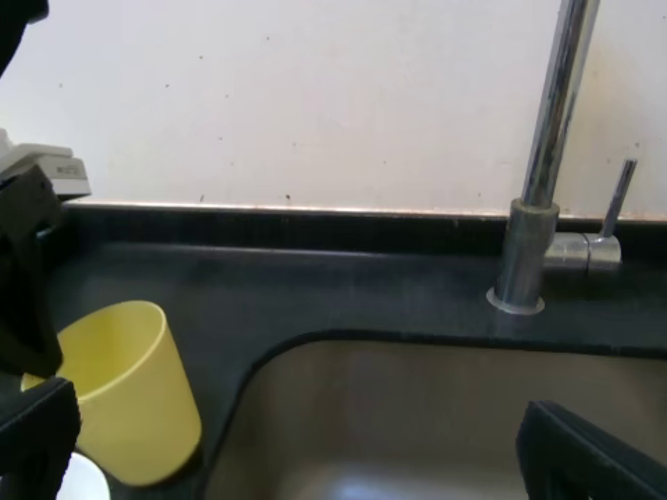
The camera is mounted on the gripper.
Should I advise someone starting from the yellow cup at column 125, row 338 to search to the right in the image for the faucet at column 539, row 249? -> yes
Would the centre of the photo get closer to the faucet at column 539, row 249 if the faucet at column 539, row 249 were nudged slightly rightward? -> no
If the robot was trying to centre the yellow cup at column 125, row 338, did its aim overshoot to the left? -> no
